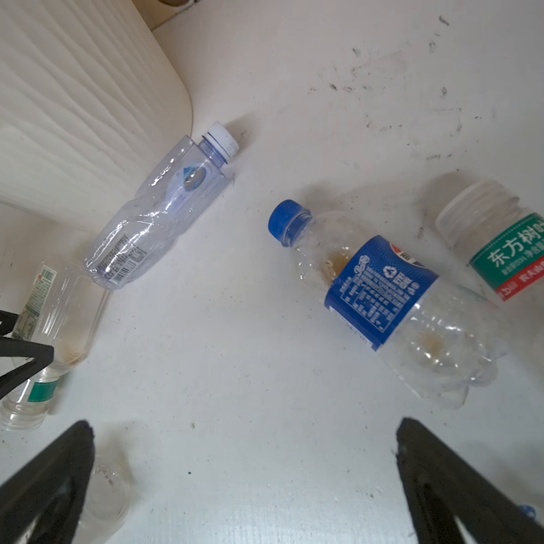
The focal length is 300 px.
Prompt: can u tell if the blue-capped bottle at <439, 329> is left or right of gripper
(A) right
(B) left
Response: (A) right

Prompt: Looking down the gripper's axis, how far ahead of the tips is the blue-capped bottle at <439, 329>?
(A) 0.040 m
(B) 0.067 m
Response: (B) 0.067 m

